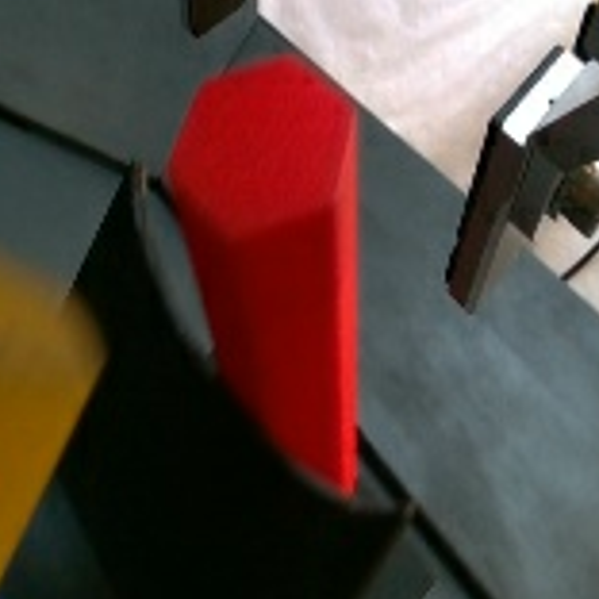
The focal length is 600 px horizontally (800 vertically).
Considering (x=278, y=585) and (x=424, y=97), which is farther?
(x=424, y=97)

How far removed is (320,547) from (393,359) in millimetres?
274

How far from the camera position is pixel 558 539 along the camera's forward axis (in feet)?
1.18

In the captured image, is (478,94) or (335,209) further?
(478,94)

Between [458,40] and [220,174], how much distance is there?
574 mm

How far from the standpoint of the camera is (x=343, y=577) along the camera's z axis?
14.6 cm

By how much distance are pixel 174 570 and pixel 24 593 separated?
0.04m

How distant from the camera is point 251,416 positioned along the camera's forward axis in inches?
6.35

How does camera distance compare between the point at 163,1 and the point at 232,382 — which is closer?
the point at 232,382

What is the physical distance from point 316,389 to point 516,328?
327 mm

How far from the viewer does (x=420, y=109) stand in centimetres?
63.6

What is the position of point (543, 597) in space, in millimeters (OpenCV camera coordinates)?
(136, 124, 343)

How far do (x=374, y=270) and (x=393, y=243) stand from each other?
0.093 feet

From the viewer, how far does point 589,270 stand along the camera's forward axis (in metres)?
0.55

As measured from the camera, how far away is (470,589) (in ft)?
1.14

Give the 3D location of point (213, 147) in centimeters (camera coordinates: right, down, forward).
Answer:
(-1.8, -2.4, 12.4)

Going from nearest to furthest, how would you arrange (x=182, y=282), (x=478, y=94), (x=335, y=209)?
(x=335, y=209)
(x=182, y=282)
(x=478, y=94)

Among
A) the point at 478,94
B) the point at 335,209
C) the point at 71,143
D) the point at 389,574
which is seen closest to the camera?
the point at 335,209

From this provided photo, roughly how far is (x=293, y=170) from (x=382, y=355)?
0.31 meters

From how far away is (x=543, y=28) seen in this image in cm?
58.4

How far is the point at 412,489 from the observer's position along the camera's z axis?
37.0 cm

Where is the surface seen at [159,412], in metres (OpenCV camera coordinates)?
(-0.041, 0.025, 0.178)

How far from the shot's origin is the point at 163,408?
17.7 cm
